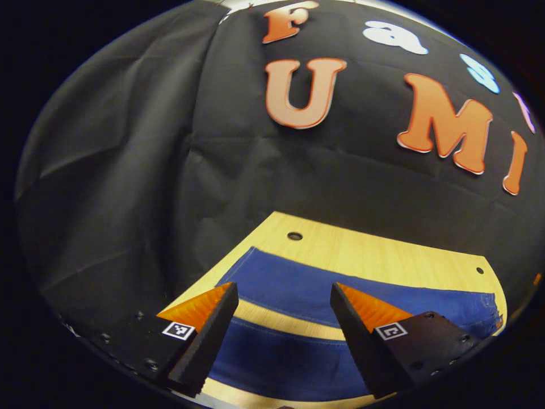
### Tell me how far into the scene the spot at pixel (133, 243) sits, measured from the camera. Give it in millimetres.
524 millimetres.

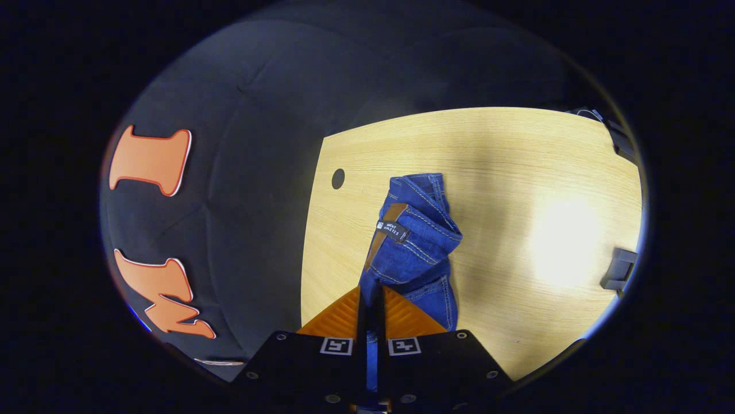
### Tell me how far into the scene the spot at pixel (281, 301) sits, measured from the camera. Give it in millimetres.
490 millimetres.

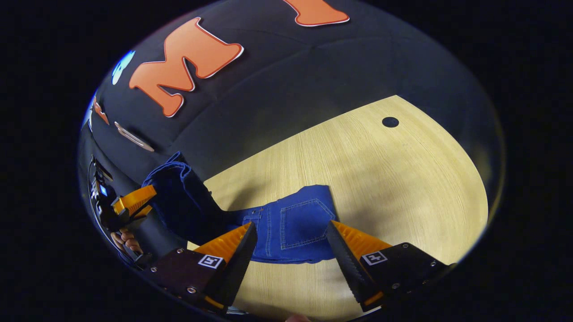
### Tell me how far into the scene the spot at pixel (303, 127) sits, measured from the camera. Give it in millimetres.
503 millimetres.

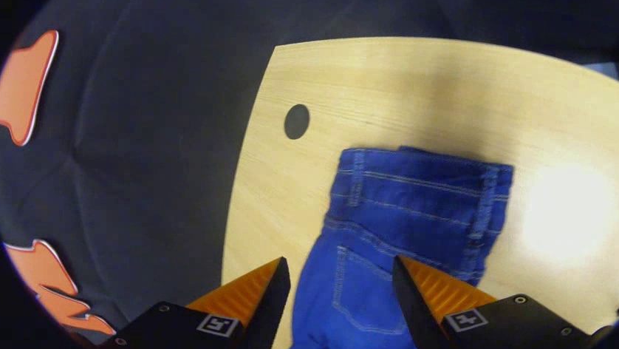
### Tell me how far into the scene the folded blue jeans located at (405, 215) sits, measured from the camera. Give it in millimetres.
192 millimetres.

